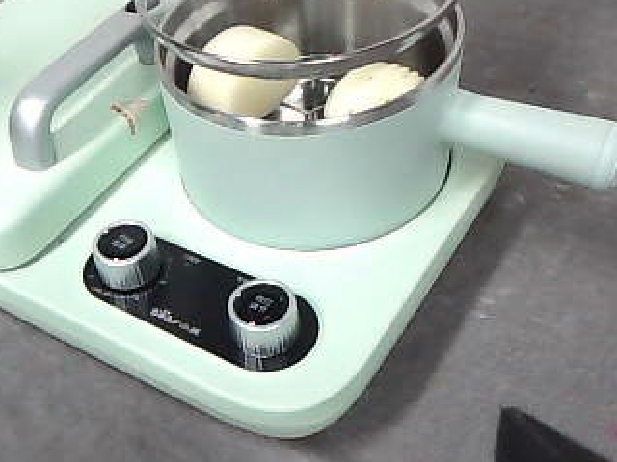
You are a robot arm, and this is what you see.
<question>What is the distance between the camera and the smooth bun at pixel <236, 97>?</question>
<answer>approximately 43.4 cm</answer>
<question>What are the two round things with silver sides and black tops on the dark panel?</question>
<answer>Control knobs</answer>
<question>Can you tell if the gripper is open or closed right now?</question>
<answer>No, too little of it shows.</answer>
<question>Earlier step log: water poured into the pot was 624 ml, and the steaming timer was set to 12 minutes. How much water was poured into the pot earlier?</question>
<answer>624 ml of water was poured into the pot.</answer>
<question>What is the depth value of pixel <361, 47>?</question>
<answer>approximately 45.1 cm</answer>
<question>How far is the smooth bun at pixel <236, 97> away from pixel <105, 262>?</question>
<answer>approximately 10.6 cm</answer>
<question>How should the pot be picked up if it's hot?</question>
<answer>By its long side handle, keeping it level.</answer>
